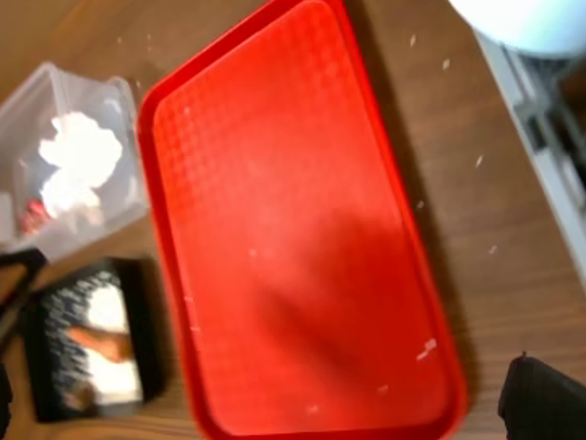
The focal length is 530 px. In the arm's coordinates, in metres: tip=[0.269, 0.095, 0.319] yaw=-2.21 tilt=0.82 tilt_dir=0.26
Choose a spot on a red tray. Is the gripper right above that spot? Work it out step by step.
Red tray: pixel (320, 366)
Spot straight below the gripper: (574, 257)
Offset right in the picture ≈ -0.198 m
Offset up in the picture ≈ -0.110 m
Picture right, in the arm's axes = (cos(yaw), sin(yaw)) = (cos(-2.21), sin(-2.21)) = (-0.597, -0.803)
Picture up, in the arm's axes = (-sin(yaw), cos(yaw)) = (0.803, -0.597)
Move = offset right × picture right + offset up × picture up = -0.198 × (-0.597, -0.803) + (-0.110) × (0.803, -0.597) = (0.030, 0.225) m
Goal = tip + move = (0.269, 0.095) + (0.030, 0.225) = (0.299, 0.320) m
Distance to move = √(0.030² + 0.225²) = 0.227 m
Lined up (within 0.02 m)? 0.227 ≥ 0.02, so no
